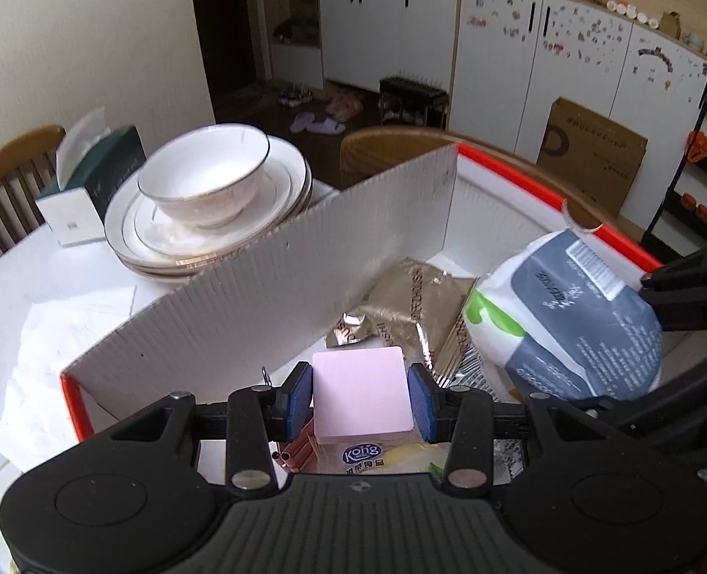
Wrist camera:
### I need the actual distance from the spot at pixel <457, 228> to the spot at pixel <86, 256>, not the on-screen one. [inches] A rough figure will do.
Looks like 15in.

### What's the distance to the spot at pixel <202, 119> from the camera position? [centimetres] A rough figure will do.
The spot at pixel <202, 119> sits about 110cm away.

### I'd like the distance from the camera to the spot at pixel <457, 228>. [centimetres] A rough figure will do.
About 29cm.

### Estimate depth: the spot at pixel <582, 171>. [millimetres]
Depth: 1294mm.

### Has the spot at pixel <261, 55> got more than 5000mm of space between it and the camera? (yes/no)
No

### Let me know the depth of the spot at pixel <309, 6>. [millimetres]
The depth is 1926mm.

